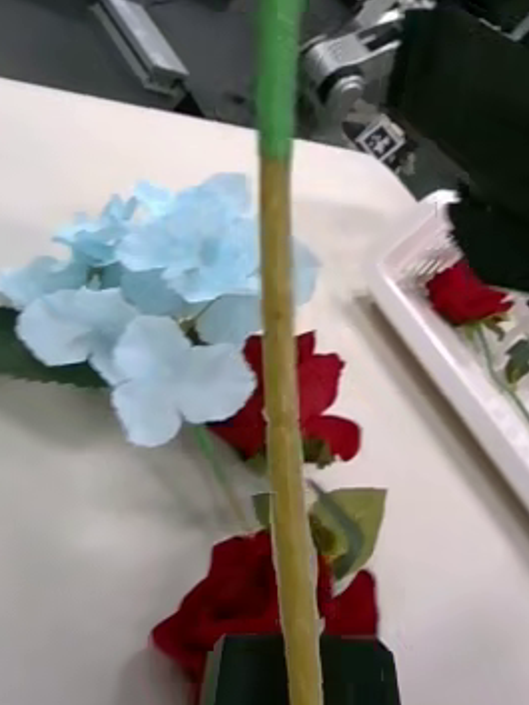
Can you tell how far the surface at (86, 294) is from the camera?
[1] 20.6 cm
[2] 34.1 cm
[3] 12.5 cm
2
am i right that the surface at (144, 644) is further from camera than the red rose near (466, 296)
[1] No
[2] Yes
1
What's the camera's distance to the surface at (480, 210)?
[1] 12.3 cm
[2] 17.5 cm
2
From where this photo was taken, how far away is the surface at (422, 66)?
[1] 111.7 cm
[2] 26.7 cm
[3] 13.1 cm
[4] 54.6 cm
3
